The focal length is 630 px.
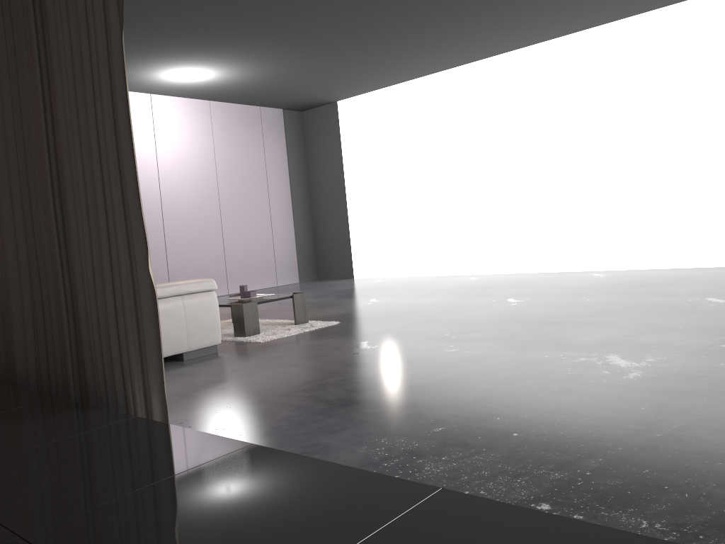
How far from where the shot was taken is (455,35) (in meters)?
7.51

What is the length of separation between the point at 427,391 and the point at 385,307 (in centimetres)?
335

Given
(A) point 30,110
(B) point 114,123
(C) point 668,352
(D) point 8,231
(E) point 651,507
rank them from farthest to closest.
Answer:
(C) point 668,352
(D) point 8,231
(A) point 30,110
(B) point 114,123
(E) point 651,507

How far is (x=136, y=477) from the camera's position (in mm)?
1285

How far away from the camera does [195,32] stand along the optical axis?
6.55m

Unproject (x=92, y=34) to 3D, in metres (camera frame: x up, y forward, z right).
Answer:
(0.69, 2.10, -0.90)

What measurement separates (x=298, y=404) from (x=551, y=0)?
5456 millimetres

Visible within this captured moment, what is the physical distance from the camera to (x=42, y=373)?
2545 millimetres

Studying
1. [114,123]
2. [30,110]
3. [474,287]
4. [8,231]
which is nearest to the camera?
[114,123]

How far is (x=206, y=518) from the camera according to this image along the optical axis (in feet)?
3.48

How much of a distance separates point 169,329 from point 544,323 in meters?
2.57

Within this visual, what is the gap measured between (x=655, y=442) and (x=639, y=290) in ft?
13.0

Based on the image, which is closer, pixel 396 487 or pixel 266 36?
pixel 396 487

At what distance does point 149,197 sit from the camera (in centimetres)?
878

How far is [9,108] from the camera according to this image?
2.62 meters

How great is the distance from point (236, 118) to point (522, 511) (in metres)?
9.61

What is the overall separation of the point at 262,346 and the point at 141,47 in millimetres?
4037

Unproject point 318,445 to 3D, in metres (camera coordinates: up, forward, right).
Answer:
(-0.74, 2.28, -0.16)

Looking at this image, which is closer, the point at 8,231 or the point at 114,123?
the point at 114,123

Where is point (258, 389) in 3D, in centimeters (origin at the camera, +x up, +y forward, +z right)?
(-77, 325, -54)

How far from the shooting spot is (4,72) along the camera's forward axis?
2.62 metres

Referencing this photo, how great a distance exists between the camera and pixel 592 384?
8.97 feet

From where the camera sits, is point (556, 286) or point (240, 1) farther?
point (556, 286)
